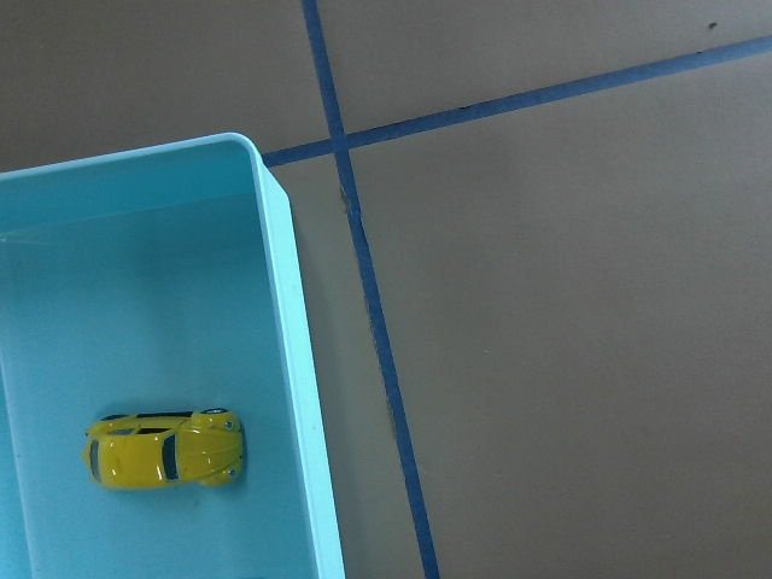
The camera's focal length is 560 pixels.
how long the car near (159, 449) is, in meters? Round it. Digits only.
0.10
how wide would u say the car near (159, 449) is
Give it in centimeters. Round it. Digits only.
5
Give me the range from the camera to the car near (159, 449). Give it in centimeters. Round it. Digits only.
35
